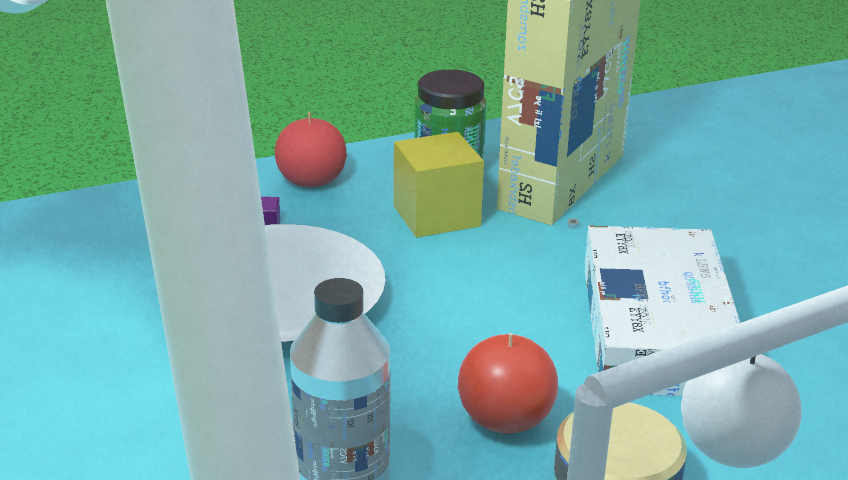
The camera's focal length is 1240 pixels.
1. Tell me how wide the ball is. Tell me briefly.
Best guess: 42 mm.
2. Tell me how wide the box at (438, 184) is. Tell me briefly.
Best guess: 82 mm.
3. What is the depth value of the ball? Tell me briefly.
Around 433 mm.
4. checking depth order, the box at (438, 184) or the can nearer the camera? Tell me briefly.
The can, I think.
